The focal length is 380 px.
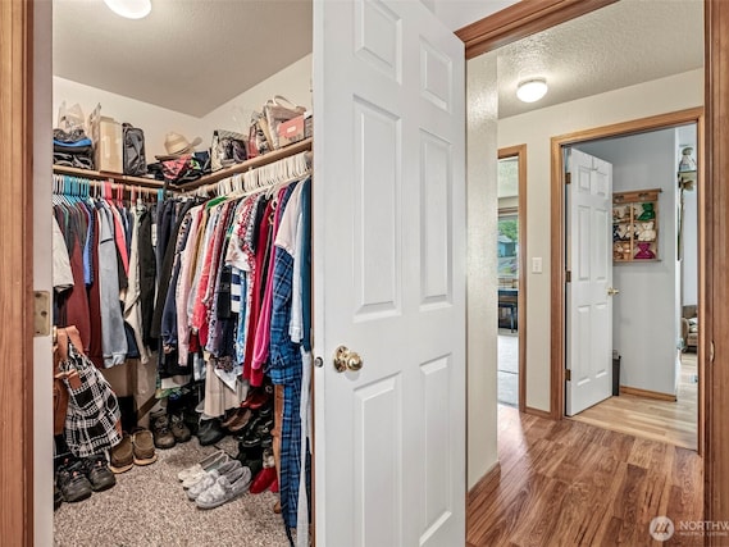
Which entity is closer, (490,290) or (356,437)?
(356,437)

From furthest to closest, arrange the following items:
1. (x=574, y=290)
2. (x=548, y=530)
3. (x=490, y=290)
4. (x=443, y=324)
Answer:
(x=574, y=290), (x=490, y=290), (x=548, y=530), (x=443, y=324)

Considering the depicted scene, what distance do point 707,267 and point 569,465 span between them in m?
1.86

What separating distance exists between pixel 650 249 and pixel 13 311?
14.0 ft

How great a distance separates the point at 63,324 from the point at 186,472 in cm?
104

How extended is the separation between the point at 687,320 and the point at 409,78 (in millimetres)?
5489

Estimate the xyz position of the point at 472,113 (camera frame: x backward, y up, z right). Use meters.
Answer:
(-1.93, 0.81, 0.54)

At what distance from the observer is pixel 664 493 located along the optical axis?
6.57 ft

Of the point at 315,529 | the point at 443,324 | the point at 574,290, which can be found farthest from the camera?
the point at 574,290

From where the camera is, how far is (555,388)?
2967mm

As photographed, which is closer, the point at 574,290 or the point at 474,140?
the point at 474,140

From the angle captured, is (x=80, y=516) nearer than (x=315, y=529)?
No

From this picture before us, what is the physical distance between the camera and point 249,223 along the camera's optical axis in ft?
5.69

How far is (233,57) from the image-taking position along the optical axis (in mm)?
2351

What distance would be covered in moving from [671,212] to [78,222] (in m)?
4.56

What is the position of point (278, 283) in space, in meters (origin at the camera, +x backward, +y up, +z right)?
(-1.53, -0.04, -0.35)

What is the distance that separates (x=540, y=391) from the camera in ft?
10.0

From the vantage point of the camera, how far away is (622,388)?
357 cm

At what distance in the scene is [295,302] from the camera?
1.42m

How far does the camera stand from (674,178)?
11.3ft

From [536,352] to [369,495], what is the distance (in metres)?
2.44

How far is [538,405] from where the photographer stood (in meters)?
3.05

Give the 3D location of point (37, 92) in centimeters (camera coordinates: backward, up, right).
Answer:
(-66, 32, -58)
